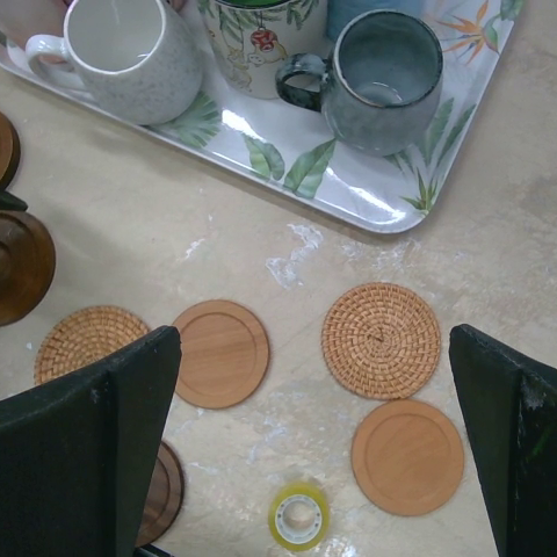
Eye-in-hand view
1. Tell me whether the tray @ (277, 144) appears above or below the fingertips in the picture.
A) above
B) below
A
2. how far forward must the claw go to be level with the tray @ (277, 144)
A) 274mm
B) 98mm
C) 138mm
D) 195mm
A
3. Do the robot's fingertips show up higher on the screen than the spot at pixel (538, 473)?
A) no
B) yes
B
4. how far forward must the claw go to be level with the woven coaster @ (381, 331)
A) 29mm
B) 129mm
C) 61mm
B
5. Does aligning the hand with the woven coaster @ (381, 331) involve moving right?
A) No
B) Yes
B
